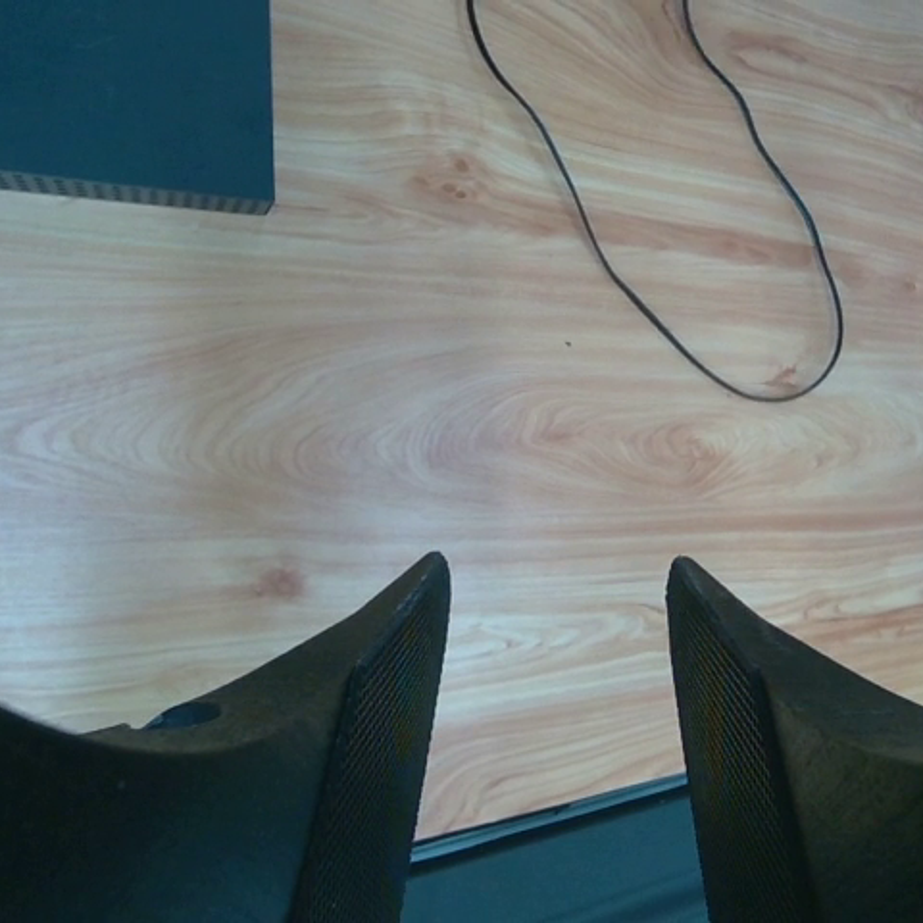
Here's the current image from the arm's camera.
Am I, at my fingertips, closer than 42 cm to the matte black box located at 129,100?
yes
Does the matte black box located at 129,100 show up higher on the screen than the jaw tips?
yes
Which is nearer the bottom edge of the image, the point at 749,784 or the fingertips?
the point at 749,784
